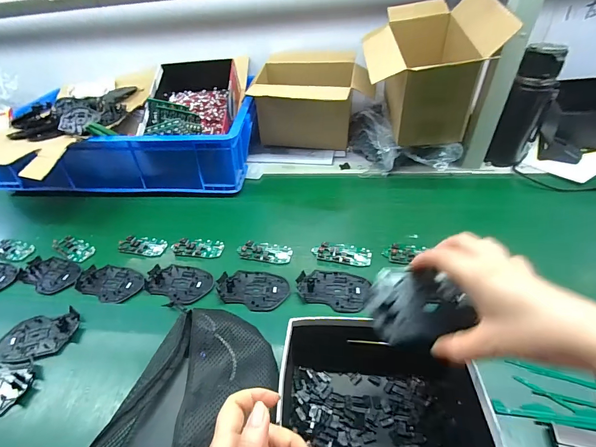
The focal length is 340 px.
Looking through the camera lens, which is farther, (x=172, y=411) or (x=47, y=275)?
(x=47, y=275)

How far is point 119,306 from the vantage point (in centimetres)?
51.7

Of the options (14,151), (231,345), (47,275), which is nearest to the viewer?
(231,345)

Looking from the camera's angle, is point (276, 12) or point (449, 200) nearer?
point (449, 200)

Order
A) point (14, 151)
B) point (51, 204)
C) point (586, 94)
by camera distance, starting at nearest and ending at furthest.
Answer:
point (14, 151)
point (51, 204)
point (586, 94)

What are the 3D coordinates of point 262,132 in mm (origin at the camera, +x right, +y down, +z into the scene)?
(-97, -240, 884)

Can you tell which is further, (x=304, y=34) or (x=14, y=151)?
(x=304, y=34)

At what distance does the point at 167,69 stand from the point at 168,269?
1.696 feet

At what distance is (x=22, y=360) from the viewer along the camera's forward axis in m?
0.433

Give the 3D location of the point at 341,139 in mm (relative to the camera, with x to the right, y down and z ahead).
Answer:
(103, -207, 847)

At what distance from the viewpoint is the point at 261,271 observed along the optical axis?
0.573 meters

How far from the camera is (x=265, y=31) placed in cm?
125.6

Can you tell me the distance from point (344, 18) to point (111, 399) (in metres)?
1.313

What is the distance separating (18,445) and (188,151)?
0.527 metres

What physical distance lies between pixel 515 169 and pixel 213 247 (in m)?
0.667

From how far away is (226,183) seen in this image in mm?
724

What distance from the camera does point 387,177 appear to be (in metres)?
0.806

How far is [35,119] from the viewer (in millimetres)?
696

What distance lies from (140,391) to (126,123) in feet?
2.215

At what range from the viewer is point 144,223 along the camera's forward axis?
2.283 ft

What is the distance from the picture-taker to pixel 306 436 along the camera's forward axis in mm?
374

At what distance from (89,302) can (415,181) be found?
711mm

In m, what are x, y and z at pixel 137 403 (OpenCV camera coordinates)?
(-0.177, 0.198, 0.353)
